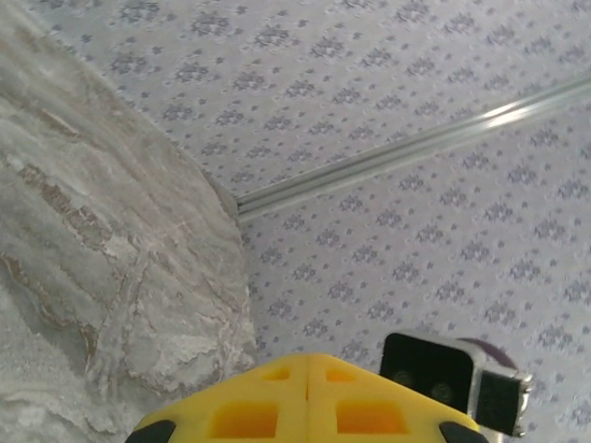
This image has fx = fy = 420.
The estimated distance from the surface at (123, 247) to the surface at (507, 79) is 71.1 cm.
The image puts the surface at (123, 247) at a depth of 50.6 cm.
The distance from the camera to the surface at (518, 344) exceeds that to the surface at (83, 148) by 19.4 cm.
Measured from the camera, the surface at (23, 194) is 39.4 cm away.
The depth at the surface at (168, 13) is 53.3 cm.
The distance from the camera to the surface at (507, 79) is 76.3 cm.
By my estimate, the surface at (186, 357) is 55.6 cm from the camera.
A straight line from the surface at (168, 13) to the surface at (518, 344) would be 72.3 cm long.
